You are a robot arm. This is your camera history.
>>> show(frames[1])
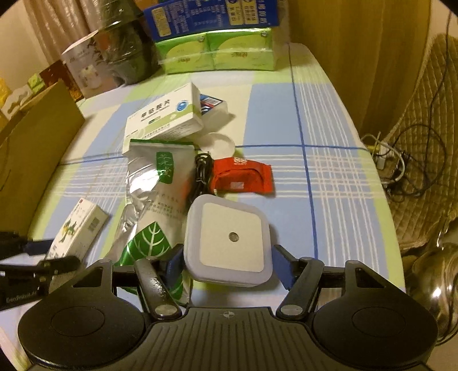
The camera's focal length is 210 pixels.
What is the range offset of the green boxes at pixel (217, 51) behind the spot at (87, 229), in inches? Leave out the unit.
6.3
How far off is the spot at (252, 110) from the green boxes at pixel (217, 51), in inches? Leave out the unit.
7.5
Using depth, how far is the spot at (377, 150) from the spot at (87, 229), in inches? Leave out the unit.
31.1
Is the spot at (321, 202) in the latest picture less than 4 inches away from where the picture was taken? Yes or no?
no
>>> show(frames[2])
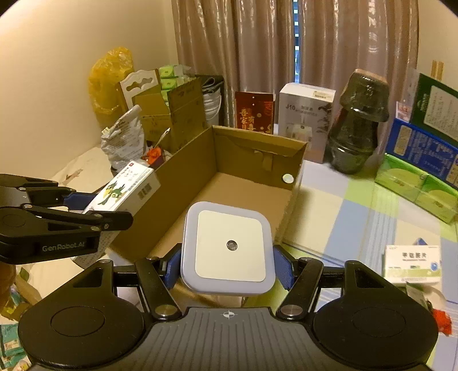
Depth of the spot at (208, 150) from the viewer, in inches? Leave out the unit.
18.4
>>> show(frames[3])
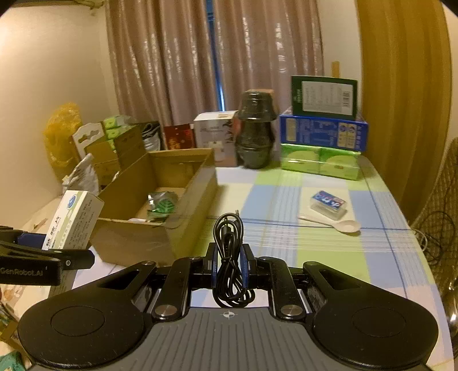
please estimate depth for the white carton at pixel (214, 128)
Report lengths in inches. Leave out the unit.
27.3
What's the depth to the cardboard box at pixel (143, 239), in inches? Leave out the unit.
13.3
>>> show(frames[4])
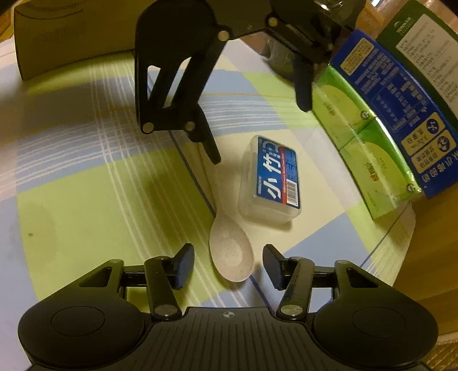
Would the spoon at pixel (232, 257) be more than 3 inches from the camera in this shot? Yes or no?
yes
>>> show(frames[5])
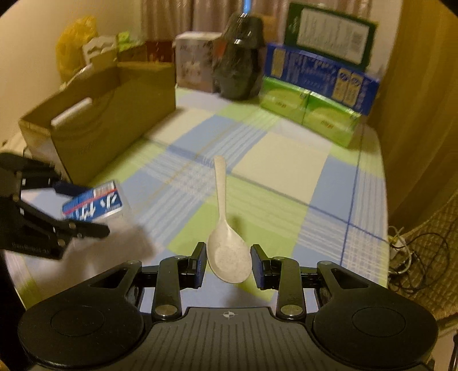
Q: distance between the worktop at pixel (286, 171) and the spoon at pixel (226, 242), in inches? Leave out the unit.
10.7
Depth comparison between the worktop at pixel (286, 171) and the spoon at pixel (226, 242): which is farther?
worktop
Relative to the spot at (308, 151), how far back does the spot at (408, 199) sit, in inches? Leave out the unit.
8.1
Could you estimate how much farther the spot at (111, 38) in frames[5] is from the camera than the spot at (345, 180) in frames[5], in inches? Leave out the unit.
28.6
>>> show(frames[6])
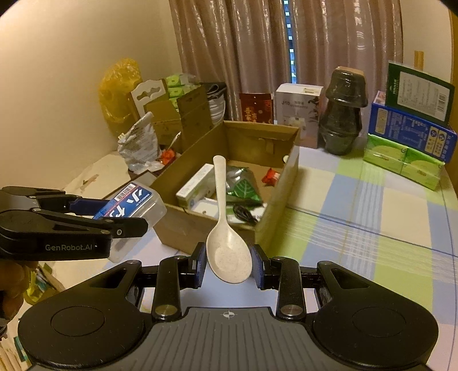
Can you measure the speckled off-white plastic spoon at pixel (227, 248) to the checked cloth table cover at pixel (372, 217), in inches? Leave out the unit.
16.1
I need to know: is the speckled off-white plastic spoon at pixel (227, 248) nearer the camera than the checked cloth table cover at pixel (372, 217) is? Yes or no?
yes
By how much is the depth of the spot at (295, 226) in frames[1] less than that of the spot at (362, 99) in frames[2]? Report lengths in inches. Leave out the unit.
6.4
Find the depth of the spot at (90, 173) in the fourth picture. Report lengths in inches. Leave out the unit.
6.4
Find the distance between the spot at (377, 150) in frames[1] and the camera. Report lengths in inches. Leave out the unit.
23.0
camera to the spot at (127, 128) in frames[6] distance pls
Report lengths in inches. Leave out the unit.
56.8
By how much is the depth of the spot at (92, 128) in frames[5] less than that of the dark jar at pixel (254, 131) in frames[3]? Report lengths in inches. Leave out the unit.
14.3
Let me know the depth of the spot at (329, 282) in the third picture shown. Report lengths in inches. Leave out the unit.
2.9
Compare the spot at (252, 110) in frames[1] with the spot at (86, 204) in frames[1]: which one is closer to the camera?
spot at (86, 204) in frames[1]
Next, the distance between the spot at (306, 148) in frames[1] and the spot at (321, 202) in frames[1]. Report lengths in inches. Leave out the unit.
3.1
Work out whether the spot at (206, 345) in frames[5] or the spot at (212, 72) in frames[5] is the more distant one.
spot at (212, 72) in frames[5]
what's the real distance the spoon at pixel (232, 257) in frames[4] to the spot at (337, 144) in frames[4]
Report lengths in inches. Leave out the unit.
10.7
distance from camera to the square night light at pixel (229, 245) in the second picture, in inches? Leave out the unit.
4.9
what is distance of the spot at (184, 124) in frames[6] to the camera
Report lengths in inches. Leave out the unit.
48.2
